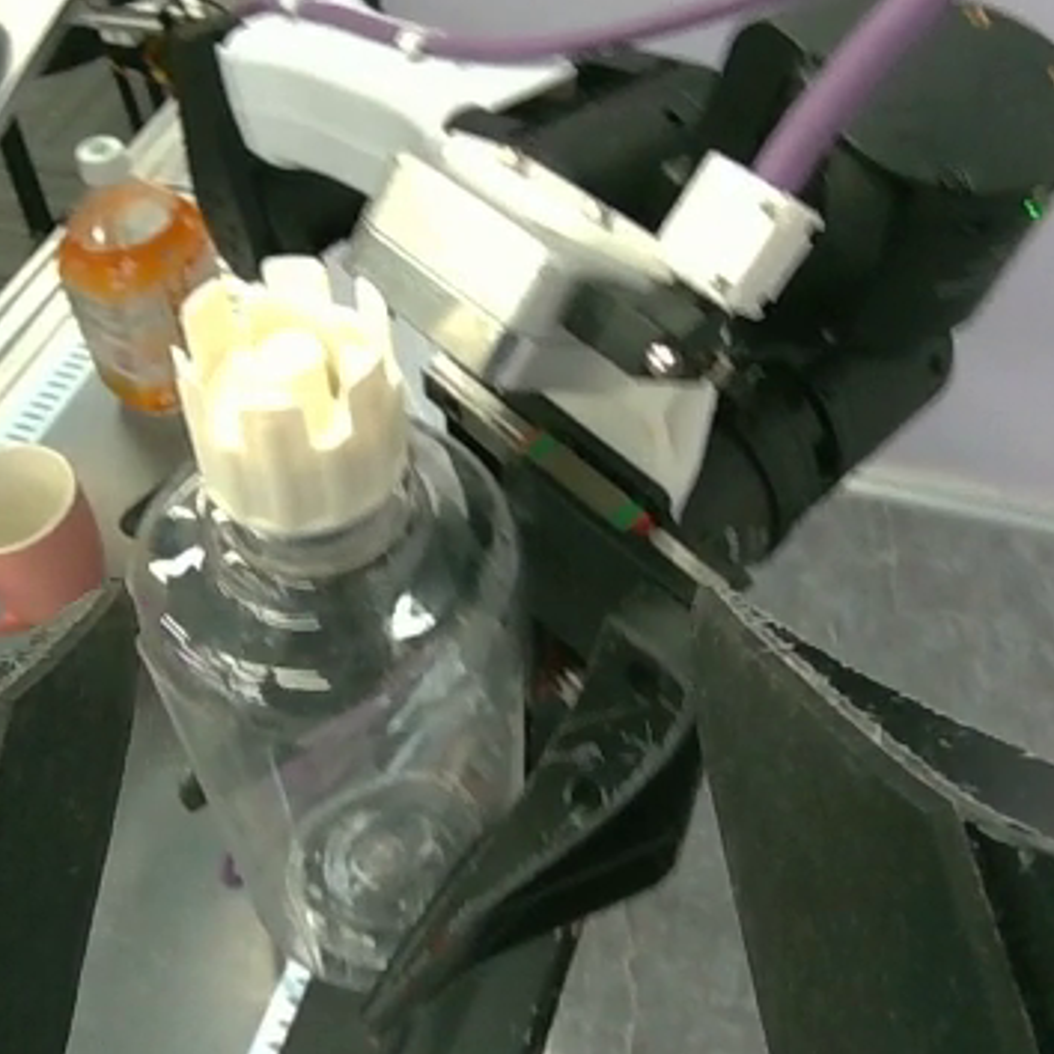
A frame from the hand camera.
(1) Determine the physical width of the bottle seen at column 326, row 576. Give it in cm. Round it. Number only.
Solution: 6
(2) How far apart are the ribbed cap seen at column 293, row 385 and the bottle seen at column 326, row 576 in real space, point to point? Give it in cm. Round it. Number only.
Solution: 3
